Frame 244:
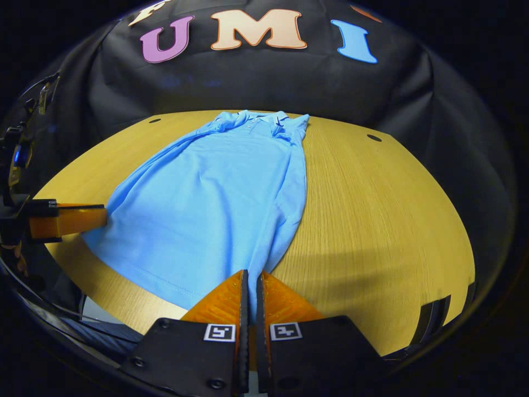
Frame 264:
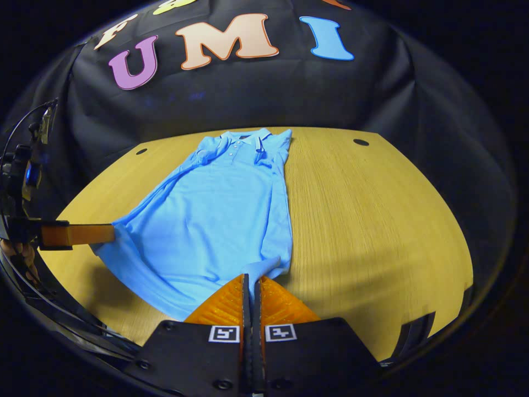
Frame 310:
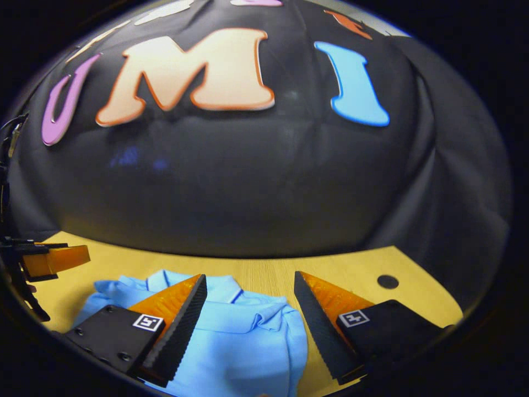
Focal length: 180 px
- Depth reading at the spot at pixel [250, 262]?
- 13.2 inches.
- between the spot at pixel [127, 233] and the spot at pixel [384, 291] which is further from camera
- The spot at pixel [127, 233].
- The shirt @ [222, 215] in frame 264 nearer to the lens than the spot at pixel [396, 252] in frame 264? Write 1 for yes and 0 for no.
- 0
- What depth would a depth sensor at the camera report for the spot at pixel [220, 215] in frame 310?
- 12.5 inches.
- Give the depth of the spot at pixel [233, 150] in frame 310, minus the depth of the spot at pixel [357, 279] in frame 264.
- 4.5 inches.
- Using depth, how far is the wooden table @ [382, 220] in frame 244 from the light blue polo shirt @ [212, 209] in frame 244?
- 8.8 inches.
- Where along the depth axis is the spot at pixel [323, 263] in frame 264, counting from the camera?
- 7.8 inches.
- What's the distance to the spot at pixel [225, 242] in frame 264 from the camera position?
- 9.3 inches.
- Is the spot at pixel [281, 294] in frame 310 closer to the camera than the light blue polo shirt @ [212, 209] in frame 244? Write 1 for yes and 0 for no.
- 0
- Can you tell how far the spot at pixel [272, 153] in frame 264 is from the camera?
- 16.7 inches.
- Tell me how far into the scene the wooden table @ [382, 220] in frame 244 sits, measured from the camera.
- 7.8 inches.
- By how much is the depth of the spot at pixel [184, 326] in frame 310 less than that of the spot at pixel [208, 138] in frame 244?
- 11.9 inches.
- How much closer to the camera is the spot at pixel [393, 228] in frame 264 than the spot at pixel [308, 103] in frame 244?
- 14.1 inches.
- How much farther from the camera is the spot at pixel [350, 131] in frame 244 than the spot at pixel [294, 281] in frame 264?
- 12.0 inches.
